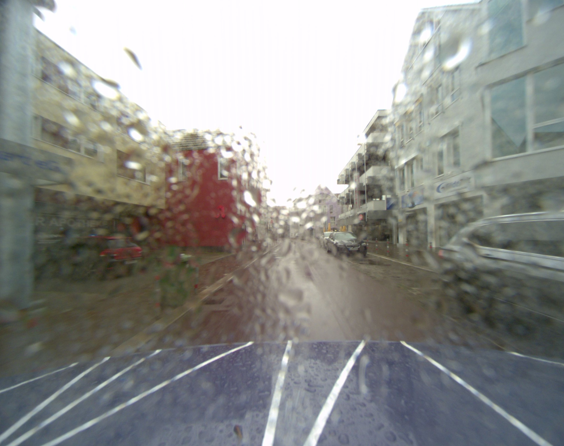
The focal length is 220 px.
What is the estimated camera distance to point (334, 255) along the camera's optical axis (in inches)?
513

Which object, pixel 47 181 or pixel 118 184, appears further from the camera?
pixel 118 184

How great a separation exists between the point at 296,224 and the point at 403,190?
199ft

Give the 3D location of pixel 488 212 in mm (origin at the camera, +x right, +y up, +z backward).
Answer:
(8948, 431, -9133)

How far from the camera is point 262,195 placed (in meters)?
29.8

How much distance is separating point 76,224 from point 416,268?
1640 cm

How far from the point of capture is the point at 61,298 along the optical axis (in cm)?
599

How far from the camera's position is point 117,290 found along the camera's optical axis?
6.68 meters

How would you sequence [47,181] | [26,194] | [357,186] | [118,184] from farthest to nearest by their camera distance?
1. [357,186]
2. [118,184]
3. [26,194]
4. [47,181]

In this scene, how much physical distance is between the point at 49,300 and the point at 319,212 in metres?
53.2

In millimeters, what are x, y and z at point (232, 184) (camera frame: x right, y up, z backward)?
(-3857, 3018, -17689)

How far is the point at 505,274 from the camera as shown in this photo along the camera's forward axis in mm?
2644

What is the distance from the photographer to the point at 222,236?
1762 cm

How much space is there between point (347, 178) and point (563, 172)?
28607 millimetres

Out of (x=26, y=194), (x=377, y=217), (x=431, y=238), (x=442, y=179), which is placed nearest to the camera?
(x=26, y=194)

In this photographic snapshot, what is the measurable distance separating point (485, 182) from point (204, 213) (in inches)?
670

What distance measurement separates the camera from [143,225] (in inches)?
719

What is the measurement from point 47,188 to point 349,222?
28.3 m

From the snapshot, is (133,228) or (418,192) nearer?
(418,192)

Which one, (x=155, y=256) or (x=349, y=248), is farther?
(x=155, y=256)

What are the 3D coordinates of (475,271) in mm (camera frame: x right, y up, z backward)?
(2896, -718, -3128)

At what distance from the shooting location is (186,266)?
4.84 metres

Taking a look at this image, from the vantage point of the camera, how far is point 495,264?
9.48 feet
